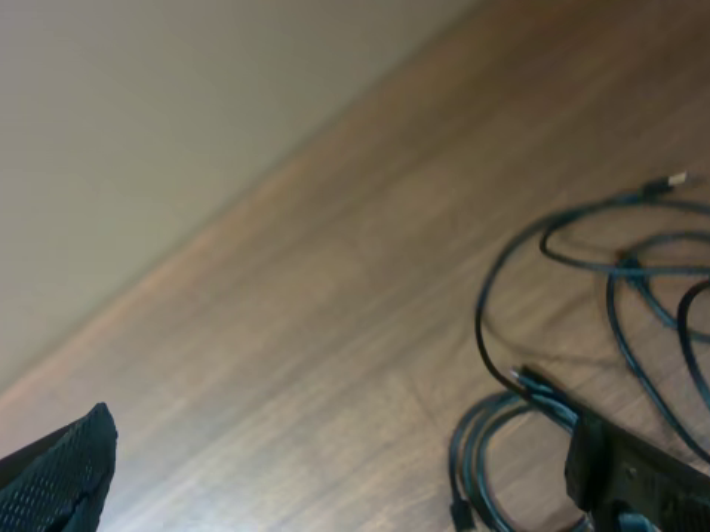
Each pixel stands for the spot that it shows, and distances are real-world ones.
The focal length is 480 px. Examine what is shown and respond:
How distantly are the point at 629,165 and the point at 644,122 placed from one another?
50mm

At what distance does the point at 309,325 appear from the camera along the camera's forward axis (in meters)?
0.476

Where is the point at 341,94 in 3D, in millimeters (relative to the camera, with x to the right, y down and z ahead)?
(-16, -202, 564)

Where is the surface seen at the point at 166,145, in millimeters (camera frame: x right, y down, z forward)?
(-192, -122, 485)

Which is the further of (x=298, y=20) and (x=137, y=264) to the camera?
(x=137, y=264)

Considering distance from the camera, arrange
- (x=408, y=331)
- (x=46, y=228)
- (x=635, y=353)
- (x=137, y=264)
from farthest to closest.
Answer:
(x=137, y=264)
(x=46, y=228)
(x=408, y=331)
(x=635, y=353)

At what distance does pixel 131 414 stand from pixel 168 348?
0.076 m

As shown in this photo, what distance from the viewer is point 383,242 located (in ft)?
1.600

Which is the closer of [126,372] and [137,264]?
[126,372]

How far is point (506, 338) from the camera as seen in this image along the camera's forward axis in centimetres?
40.9

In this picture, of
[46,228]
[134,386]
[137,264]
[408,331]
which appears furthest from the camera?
[137,264]

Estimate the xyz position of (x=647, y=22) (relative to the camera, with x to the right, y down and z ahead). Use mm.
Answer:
(300, -250, 492)

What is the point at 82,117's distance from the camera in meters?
0.421

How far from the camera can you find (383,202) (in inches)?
19.99

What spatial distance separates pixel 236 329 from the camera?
50.2 cm

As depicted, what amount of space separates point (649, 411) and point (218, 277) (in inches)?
16.73

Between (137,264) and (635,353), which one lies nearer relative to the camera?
(635,353)

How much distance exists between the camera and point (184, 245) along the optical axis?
0.576 m

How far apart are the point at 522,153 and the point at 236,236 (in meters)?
0.323

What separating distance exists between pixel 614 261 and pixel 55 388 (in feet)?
1.980

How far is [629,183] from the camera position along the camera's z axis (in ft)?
1.409

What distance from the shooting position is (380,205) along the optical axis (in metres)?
0.508

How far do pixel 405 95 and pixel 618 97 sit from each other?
222 mm
